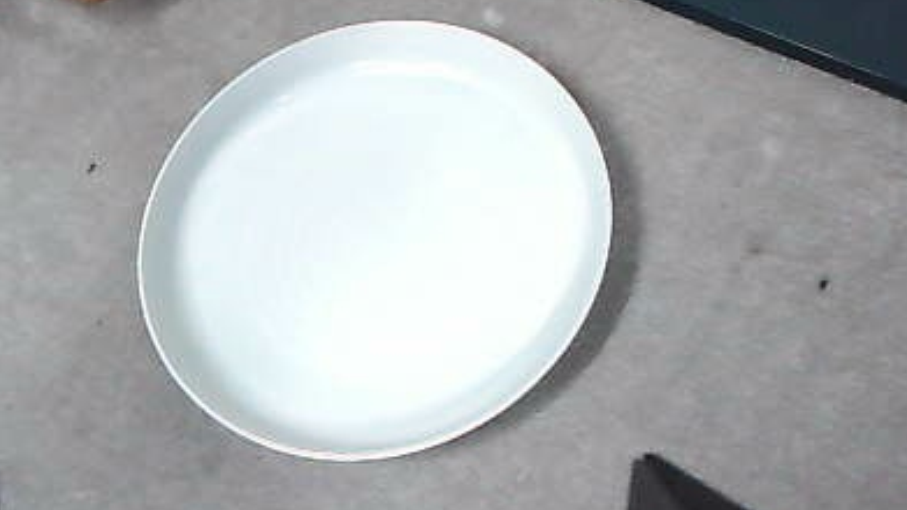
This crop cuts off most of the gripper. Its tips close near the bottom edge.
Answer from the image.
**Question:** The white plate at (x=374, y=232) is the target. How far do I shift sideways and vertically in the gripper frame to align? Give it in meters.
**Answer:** right by 0.024 meters, then down by 0.075 meters

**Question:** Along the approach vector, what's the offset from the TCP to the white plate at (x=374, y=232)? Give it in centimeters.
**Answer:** roughly 28.2 centimeters

